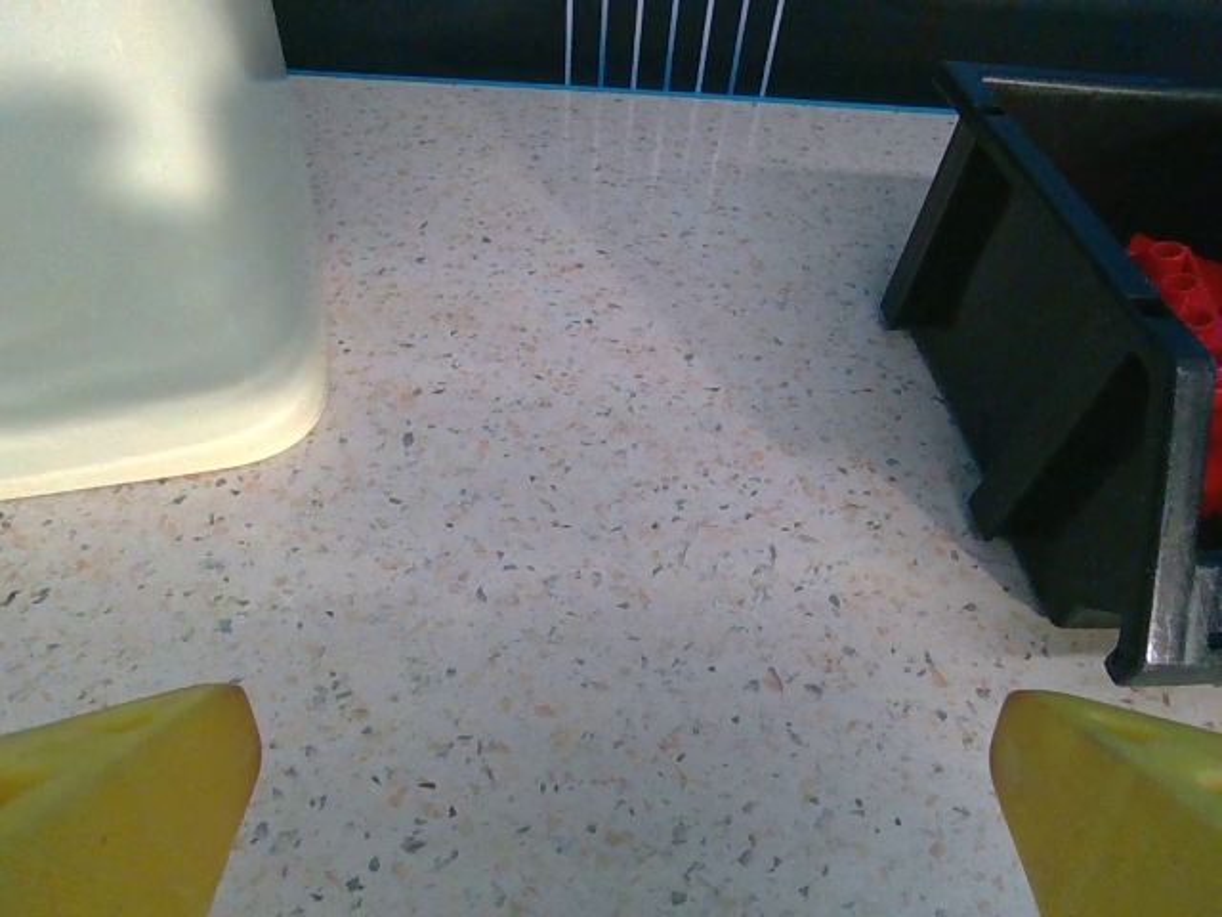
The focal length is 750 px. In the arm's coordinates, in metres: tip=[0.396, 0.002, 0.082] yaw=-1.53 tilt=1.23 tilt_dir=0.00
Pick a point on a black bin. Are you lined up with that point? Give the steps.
Black bin: pixel (1075, 383)
Spot straight below the gripper: (589, 880)
Offset right in the picture ≈ 0.105 m
Offset up in the picture ≈ 0.089 m
Picture right, in the arm's axes = (cos(yaw), sin(yaw)) = (cos(-1.53), sin(-1.53)) = (0.041, -0.999)
Picture up, in the arm's axes = (-sin(yaw), cos(yaw)) = (0.999, 0.041)
Move = offset right × picture right + offset up × picture up = 0.105 × (0.041, -0.999) + 0.089 × (0.999, 0.041) = (0.093, -0.101) m
Target = tip + move = (0.396, 0.002) + (0.093, -0.101) = (0.489, -0.099) m
Length of the move = √(0.093² + (-0.101)²) = 0.137 m
Lined up (within 0.02 m)? 0.137 ≥ 0.02, so no
